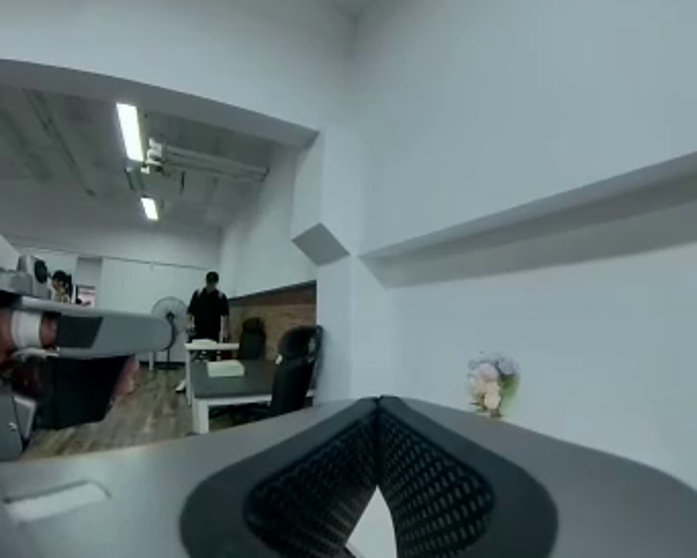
The actual distance between the spot at (152, 203) and the spot at (340, 301) is close to 16.9 feet.
The camera sees the spot at (340, 301) at a depth of 5.0 feet.
In this image, the depth of the spot at (440, 244) is roughly 4.0 feet.
The 3D distance between the spot at (348, 184) and the spot at (115, 254) comes to 20.6 feet.
Along the camera's viewing axis, the spot at (393, 319) is 4.8 feet out.
Seen from the camera, of the spot at (115, 254) and the spot at (217, 121) the further one is the spot at (115, 254).
The distance separating the spot at (393, 319) and the spot at (217, 121) is roughly 4.5 feet.
